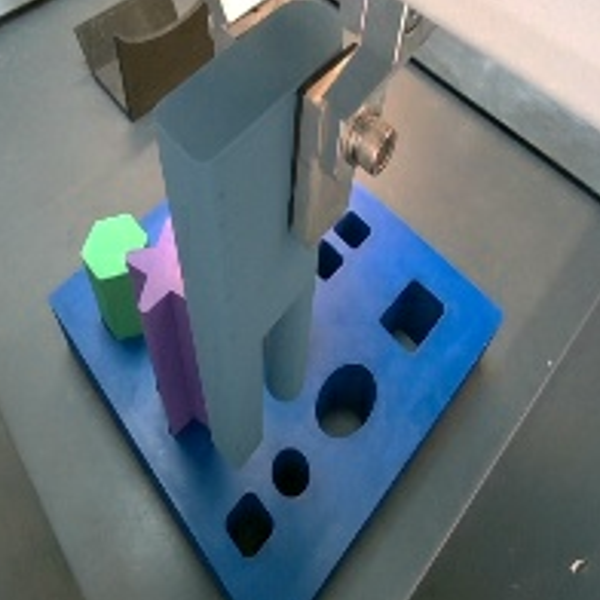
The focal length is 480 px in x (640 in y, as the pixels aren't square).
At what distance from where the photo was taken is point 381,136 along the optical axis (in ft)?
0.35

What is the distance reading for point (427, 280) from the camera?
0.35 metres

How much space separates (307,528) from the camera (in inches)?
10.67

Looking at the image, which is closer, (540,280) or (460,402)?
(460,402)

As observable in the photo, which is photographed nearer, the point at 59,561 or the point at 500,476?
the point at 59,561

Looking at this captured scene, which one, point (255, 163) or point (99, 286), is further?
point (99, 286)

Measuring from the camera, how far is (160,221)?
0.36m

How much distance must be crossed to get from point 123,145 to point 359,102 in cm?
42.0

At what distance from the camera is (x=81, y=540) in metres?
0.30

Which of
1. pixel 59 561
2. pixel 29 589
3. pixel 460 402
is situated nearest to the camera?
pixel 29 589

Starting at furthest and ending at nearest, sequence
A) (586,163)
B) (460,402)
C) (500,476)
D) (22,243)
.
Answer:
(586,163) > (22,243) > (460,402) > (500,476)

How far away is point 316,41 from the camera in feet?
0.39

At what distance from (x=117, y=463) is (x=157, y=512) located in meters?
0.04

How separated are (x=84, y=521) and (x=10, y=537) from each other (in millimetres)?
46

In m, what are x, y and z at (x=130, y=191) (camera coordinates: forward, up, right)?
(0.442, 0.078, -0.162)

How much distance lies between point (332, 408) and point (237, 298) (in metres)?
0.22

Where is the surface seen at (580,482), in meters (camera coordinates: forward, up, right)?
(0.257, -0.069, 0.141)

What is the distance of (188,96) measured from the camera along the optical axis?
0.353 ft

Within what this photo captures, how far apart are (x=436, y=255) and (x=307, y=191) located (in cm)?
26.1

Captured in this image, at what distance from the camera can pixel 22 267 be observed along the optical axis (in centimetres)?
39.3

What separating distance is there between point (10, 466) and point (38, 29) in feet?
1.42

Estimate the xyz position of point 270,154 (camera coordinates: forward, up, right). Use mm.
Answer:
(115, 26, -7)

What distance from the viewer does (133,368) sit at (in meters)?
0.30
